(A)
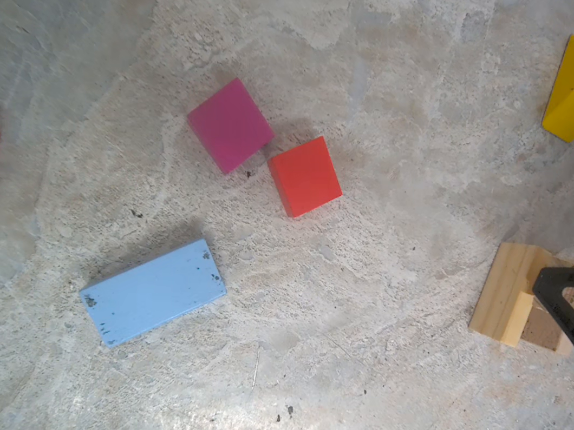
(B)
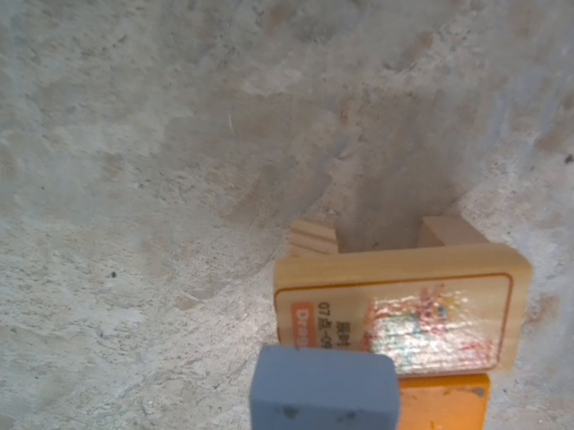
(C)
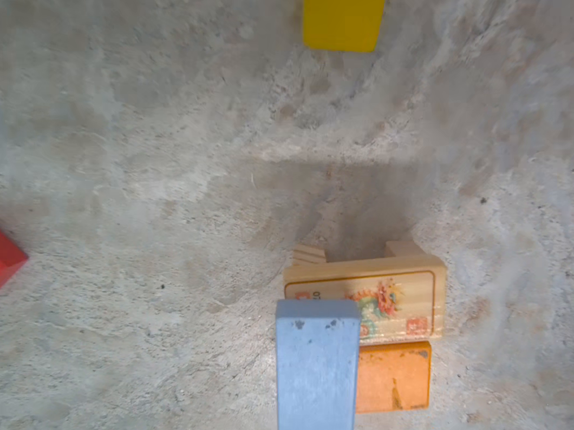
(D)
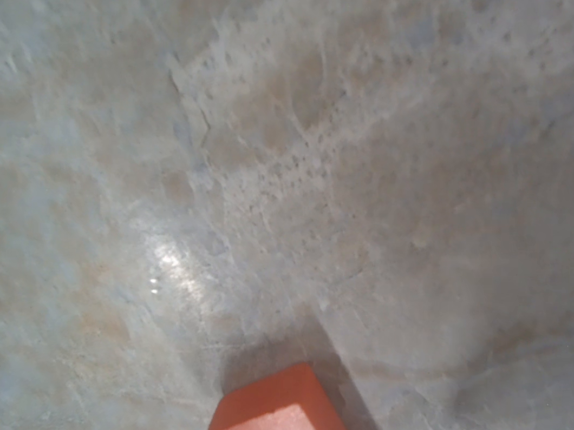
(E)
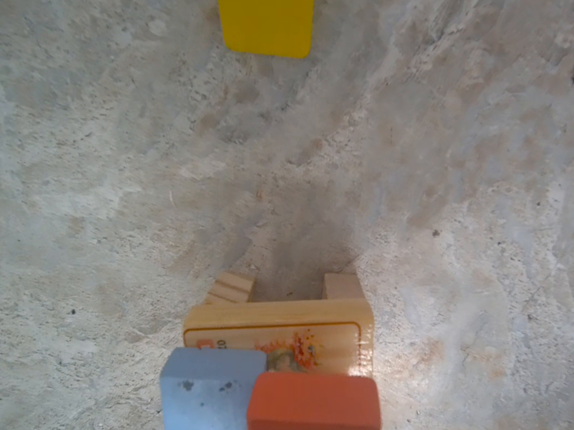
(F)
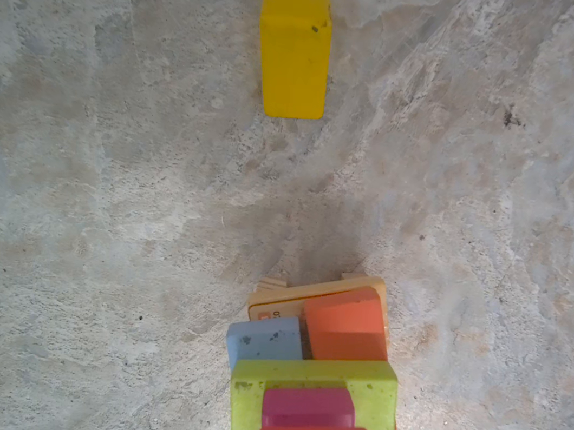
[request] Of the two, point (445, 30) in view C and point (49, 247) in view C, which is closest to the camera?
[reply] point (445, 30) in view C
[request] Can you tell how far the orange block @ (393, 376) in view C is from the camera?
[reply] 0.136 m
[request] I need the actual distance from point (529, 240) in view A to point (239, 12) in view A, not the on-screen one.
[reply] 0.228 m
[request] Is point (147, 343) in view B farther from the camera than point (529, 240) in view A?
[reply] no
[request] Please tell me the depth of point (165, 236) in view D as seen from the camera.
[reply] 0.095 m
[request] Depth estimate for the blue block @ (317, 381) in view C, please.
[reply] 0.121 m
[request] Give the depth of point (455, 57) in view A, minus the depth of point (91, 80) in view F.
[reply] 0.037 m
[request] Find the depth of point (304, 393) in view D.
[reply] 0.086 m
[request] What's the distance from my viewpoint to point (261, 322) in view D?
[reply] 0.097 m
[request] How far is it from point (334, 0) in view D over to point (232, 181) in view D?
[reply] 0.040 m
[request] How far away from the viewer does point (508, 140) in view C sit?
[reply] 0.160 m
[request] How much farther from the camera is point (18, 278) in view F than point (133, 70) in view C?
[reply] 0.032 m
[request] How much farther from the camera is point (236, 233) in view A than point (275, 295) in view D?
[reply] 0.104 m
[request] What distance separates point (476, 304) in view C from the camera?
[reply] 0.174 m
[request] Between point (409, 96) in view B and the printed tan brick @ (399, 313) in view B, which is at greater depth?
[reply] point (409, 96) in view B
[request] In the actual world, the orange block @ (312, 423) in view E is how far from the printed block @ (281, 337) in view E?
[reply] 0.041 m
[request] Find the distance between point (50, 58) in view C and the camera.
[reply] 0.165 m
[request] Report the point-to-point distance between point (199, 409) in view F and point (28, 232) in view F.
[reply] 0.125 m
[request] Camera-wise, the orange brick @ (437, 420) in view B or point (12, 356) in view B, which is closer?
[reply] the orange brick @ (437, 420) in view B
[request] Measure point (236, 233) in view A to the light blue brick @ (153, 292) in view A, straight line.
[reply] 0.050 m
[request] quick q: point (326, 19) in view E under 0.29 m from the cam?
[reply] yes
